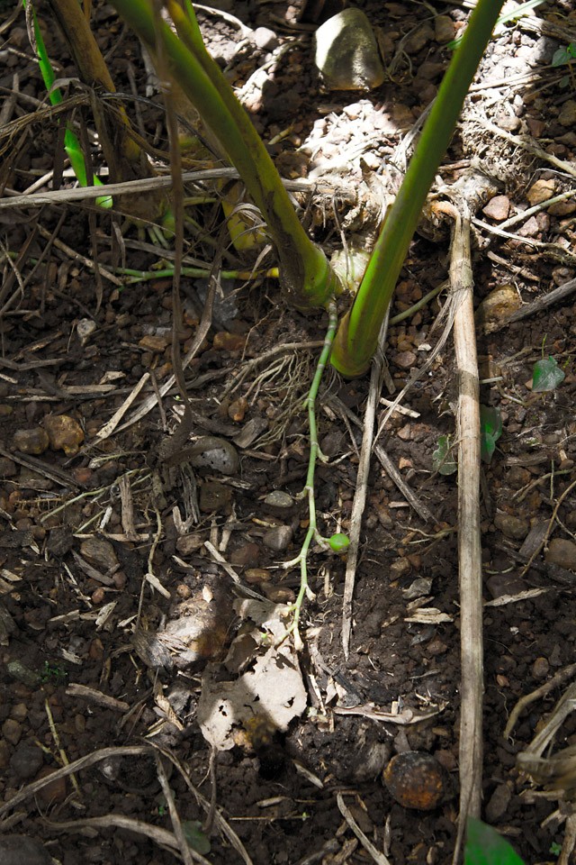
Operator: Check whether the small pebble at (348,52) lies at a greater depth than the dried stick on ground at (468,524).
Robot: yes
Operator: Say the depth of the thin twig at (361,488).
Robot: ~552 mm
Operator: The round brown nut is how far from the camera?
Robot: ~479 mm
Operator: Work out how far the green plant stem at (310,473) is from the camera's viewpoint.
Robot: ~554 mm
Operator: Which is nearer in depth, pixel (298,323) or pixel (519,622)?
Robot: pixel (519,622)
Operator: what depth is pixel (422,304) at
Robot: ~585 mm
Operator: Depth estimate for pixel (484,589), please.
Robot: ~524 mm
